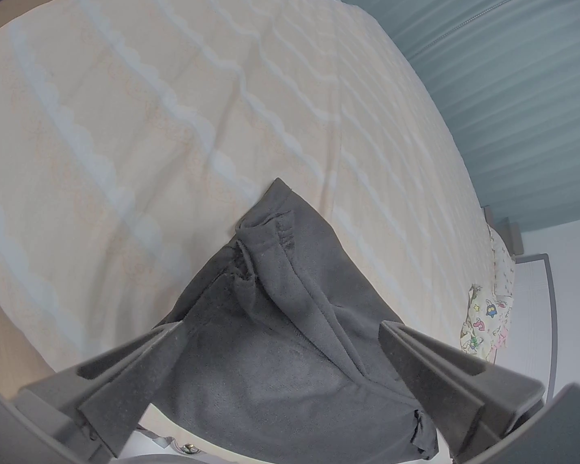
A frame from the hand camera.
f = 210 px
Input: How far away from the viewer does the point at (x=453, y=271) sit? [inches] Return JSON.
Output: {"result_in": 17.9}
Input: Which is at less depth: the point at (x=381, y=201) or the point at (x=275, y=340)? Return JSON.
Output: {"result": "point at (x=275, y=340)"}
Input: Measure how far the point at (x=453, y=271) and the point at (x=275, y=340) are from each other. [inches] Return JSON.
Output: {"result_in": 20.6}
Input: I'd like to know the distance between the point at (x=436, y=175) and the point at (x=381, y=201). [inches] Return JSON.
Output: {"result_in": 14.0}
